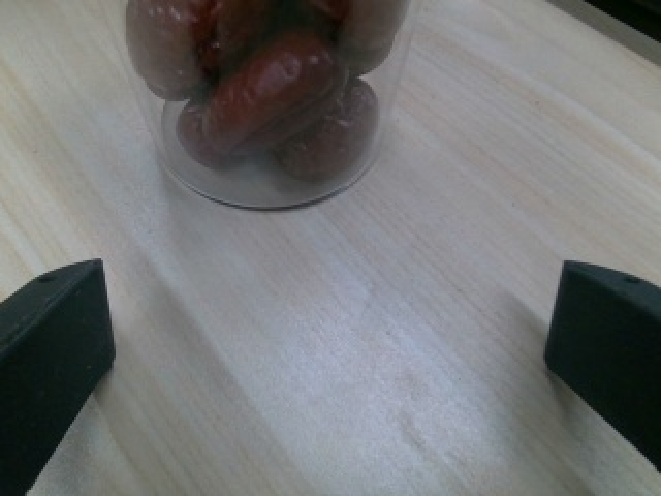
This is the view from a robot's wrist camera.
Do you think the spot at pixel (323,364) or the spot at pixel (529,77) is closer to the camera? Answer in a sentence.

I'd say the spot at pixel (323,364).

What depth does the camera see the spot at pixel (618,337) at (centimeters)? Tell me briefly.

About 7.3 cm.

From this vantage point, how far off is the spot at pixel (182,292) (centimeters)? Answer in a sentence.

That's 10.0 cm.

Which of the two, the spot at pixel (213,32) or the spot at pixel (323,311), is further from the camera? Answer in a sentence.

The spot at pixel (323,311) is deeper.

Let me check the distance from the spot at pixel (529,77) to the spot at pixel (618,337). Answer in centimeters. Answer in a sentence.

The distance is about 9.5 cm.

